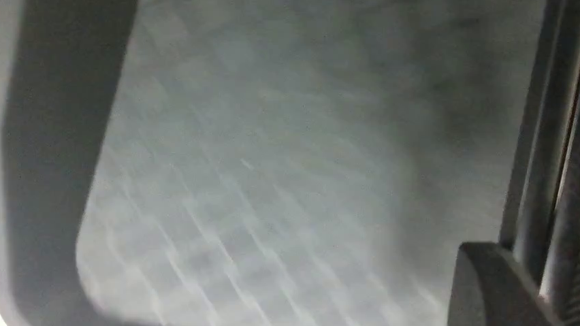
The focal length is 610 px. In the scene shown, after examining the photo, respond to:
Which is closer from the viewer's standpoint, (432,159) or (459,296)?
(459,296)

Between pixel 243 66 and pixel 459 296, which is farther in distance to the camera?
pixel 243 66

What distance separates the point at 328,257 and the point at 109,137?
0.060 meters

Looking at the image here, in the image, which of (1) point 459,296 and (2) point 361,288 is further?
(2) point 361,288

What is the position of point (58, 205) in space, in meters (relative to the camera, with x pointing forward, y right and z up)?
(0.137, -0.051, -0.009)

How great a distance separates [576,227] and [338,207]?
0.055 meters

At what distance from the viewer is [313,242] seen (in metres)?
0.153

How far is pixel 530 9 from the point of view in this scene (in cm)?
13.1

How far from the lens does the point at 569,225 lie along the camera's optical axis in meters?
0.112

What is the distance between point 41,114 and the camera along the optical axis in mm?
117

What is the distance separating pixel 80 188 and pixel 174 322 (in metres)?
0.044

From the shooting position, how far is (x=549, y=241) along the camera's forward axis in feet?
0.368

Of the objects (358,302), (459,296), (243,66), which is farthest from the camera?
(358,302)

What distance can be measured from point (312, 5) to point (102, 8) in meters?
0.043

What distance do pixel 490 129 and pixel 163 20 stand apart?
0.255ft

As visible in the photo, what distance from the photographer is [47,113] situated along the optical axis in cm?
11.9

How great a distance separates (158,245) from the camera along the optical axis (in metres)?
0.152

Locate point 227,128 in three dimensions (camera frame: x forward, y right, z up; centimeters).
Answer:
(14.1, -1.4, 0.8)

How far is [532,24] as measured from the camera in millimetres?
132

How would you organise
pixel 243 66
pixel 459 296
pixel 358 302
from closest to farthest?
pixel 459 296 → pixel 243 66 → pixel 358 302

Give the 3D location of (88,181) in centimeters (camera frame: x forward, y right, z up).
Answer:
(14.3, -4.7, -0.4)

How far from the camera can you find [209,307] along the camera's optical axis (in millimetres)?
159
